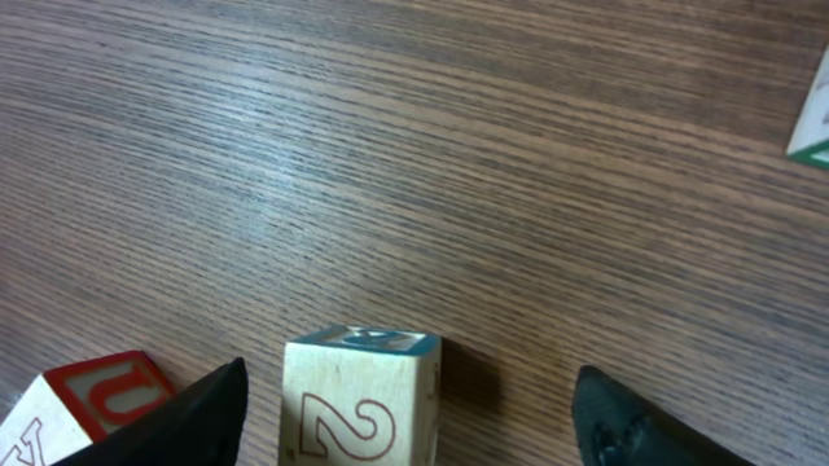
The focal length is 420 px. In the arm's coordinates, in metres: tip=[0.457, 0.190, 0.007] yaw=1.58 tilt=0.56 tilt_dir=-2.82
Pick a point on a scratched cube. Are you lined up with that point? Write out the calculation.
Scratched cube: at (360, 373)
Going straight down, the gripper lands at: (409, 386)
Offset right in the picture ≈ -0.008 m
Offset up in the picture ≈ 0.005 m
Picture right, in the arm's axes = (cos(yaw), sin(yaw)) = (cos(1.58), sin(1.58)) = (-0.009, 1.000)
Picture up, in the arm's axes = (-sin(yaw), cos(yaw)) = (-1.000, -0.009)
Move = offset right * picture right + offset up * picture up = -0.008 * (-0.009, 1.000) + 0.005 * (-1.000, -0.009) = (-0.005, -0.008) m
Goal = tip + move = (0.457, 0.190) + (-0.005, -0.008) = (0.452, 0.182) m
Distance to move = sqrt((-0.005)^2 + (-0.008)^2) = 0.009 m
Lined up (within 0.02 m)? 0.009 < 0.02, so yes
